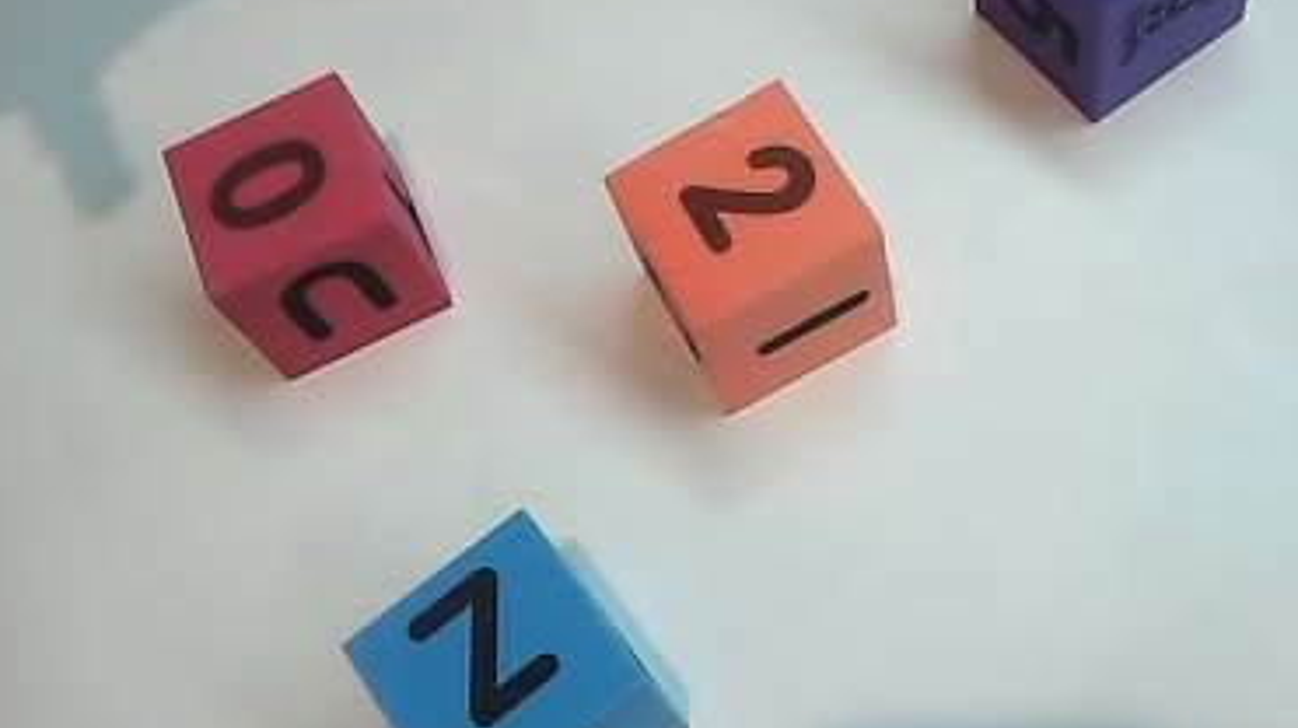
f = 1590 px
What's the camera depth reading for the red foam cube located at [309, 243]? Answer: Somewhere near 39.6 centimeters.
Tell me the width of the orange block located at [753, 232] in the real world. Answer: Somewhere near 5.1 centimeters.
Ignore everything else; how wide is the red foam cube located at [309, 243]? Answer: Close to 5.6 centimeters.
